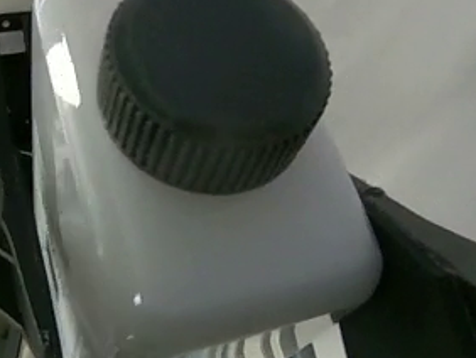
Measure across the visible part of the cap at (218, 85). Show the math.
Real span ≈ 3.4 cm
Endpoints: (107, 29), (309, 131)
Span in the image = sqrt((309 - 107)^2 + (131 - 29)^2) = 226 px
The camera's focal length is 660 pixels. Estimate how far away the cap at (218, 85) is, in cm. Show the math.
Depth = focal length * real span / span in the image = 660 * 3.4 / 226 = 9.9 cm
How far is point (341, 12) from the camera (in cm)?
57.1
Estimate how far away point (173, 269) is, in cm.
9.7
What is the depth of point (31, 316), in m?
0.195
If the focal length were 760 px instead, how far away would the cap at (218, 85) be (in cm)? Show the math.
Depth = focal length * real span / span in the image = 760 * 3.4 / 226 = 11.4 cm
